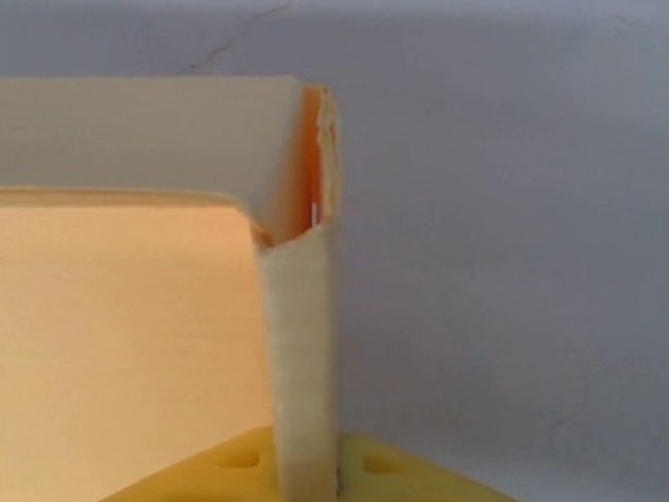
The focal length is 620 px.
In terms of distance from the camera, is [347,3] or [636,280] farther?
[347,3]

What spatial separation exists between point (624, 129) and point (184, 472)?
159 millimetres

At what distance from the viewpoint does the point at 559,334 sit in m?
0.17

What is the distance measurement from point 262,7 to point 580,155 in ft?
0.38

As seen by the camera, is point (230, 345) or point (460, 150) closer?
point (230, 345)

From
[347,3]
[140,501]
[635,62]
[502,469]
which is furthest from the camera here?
[347,3]

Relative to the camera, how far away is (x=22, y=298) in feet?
0.33

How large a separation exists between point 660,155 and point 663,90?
0.066 ft

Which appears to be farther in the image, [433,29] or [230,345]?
[433,29]

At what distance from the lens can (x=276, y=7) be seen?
0.691 ft

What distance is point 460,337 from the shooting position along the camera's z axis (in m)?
0.17

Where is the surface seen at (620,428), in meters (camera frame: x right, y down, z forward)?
(0.073, 0.046, 0.162)

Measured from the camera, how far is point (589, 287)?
172 millimetres

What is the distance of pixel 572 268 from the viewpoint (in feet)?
0.57

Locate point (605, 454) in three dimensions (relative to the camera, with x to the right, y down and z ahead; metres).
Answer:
(0.069, 0.052, 0.161)

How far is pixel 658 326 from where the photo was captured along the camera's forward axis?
166mm

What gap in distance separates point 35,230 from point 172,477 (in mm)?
44

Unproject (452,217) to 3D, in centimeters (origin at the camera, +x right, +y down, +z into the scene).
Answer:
(3.4, -1.0, 18.3)

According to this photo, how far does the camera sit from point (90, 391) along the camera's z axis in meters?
0.11

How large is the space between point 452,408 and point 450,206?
57 mm

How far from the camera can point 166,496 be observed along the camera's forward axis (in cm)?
7.0

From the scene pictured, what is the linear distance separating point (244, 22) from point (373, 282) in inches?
4.02

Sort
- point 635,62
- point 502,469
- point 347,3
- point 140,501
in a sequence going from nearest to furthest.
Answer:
point 140,501
point 502,469
point 635,62
point 347,3
